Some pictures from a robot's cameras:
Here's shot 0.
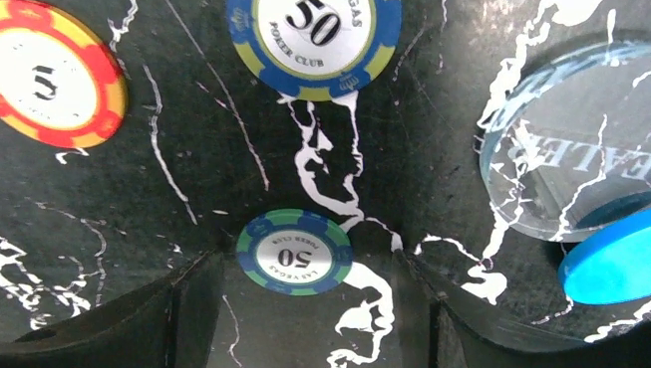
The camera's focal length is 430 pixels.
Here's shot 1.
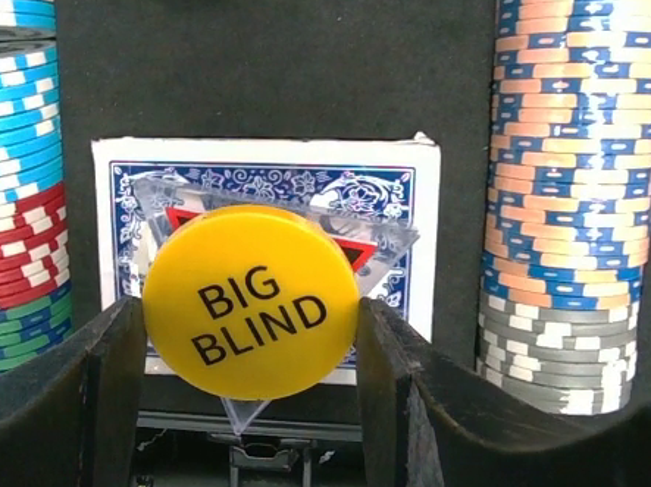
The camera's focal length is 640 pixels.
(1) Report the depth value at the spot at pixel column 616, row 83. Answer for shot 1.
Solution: Seen from the camera, the spot at pixel column 616, row 83 lies at a depth of 14.3 centimeters.
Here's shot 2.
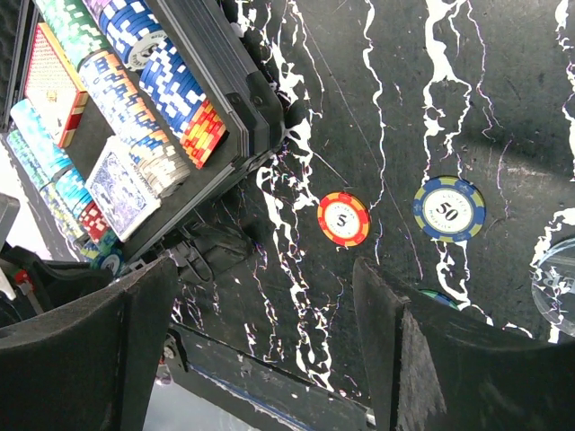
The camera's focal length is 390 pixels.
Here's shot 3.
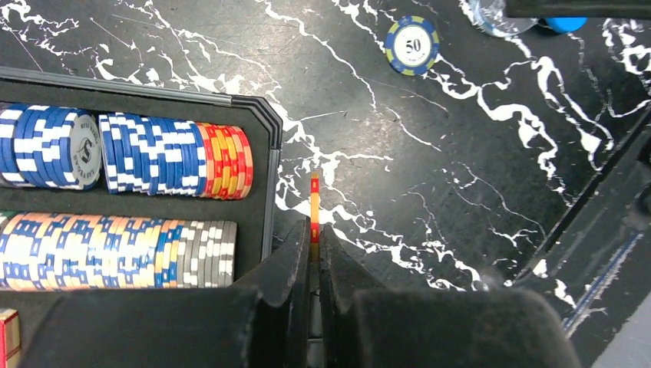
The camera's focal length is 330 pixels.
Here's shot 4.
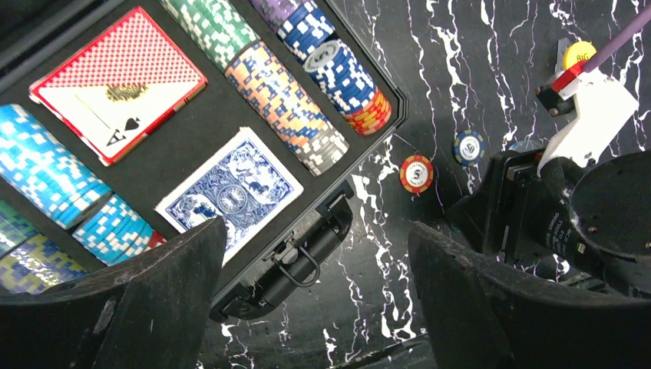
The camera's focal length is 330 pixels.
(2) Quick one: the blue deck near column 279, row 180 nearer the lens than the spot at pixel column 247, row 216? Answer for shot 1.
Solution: No
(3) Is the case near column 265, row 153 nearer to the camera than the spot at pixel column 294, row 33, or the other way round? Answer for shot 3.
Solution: The nearer to the camera, of the spot at pixel column 294, row 33 and the case near column 265, row 153, is the case near column 265, row 153.
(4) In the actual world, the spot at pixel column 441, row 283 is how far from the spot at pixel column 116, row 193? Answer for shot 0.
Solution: The real-world distance between the spot at pixel column 441, row 283 and the spot at pixel column 116, row 193 is approximately 10.3 centimeters.
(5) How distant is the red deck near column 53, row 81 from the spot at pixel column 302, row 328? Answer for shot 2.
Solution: The 3D distance between the spot at pixel column 302, row 328 and the red deck near column 53, row 81 comes to 30.1 centimeters.
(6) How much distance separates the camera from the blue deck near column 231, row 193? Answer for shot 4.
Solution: From the lens, the blue deck near column 231, row 193 is about 24.8 centimeters away.
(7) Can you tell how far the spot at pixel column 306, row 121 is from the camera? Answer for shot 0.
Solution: The estimated depth of the spot at pixel column 306, row 121 from the camera is 11.9 centimeters.
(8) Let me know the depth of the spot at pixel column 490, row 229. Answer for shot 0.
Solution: The estimated depth of the spot at pixel column 490, row 229 from the camera is 13.9 centimeters.
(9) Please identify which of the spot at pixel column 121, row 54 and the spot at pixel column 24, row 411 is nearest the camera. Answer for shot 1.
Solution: Of the spot at pixel column 121, row 54 and the spot at pixel column 24, row 411, nearest the camera position is the spot at pixel column 24, row 411.
